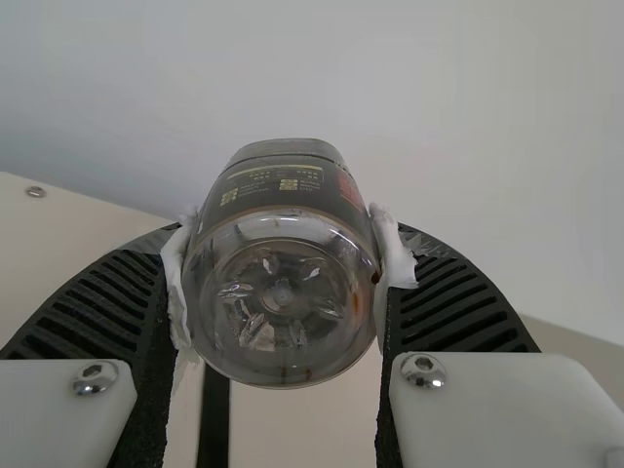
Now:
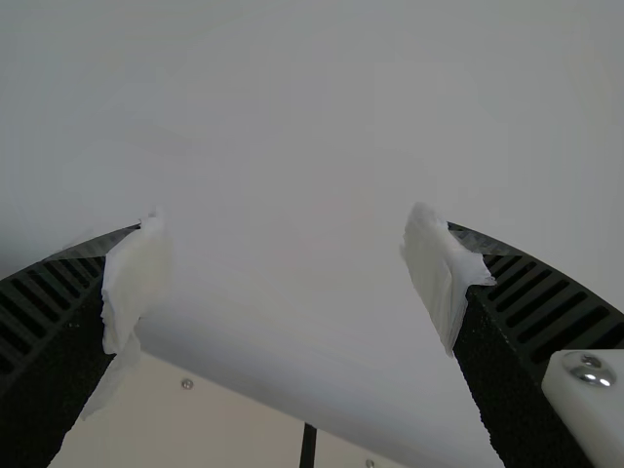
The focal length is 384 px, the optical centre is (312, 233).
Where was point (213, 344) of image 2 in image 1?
[75, 152]
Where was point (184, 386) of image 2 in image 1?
[31, 194]
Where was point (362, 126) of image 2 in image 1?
out of view
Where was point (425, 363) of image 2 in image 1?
[354, 151]
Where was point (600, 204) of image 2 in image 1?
out of view
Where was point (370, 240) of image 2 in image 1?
out of view
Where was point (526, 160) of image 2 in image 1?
out of view
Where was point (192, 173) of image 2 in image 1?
out of view
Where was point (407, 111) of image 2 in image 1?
out of view
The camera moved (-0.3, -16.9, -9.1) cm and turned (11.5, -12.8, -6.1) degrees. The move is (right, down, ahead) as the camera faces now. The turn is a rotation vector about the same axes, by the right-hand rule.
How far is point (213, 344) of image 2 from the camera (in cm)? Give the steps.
Match in image 1: (75, 152)
Lens distortion: small
With the camera's turn undone = (75, 152) rotated by (-11.5, 12.8, 6.1) degrees = (189, 217)
Shift in y = 217 - 344 = -127 px
Pixels from centre = 217 - 233 = -16 px
Depth = (focal length * move down - pixels from centre * move ahead) / shift = (384 * (-16.9) - (-16) * (-9.1)) / (-127) = (-6489.6 - 145.6) / (-127) = -6635.2 / (-127) = 52.2 cm
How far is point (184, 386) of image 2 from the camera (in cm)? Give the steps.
Match in image 1: (31, 194)
Lens distortion: small
With the camera's turn undone = (31, 194) rotated by (-11.5, 12.8, 6.1) degrees = (148, 250)
Shift in y = 250 - 386 = -136 px
Pixels from centre = 250 - 233 = 17 px
Depth = (focal length * move down - pixels from centre * move ahead) / shift = (384 * (-16.9) - 17 * (-9.1)) / (-136) = (-6489.6 - (-154.7)) / (-136) = -6334.9 / (-136) = 46.6 cm
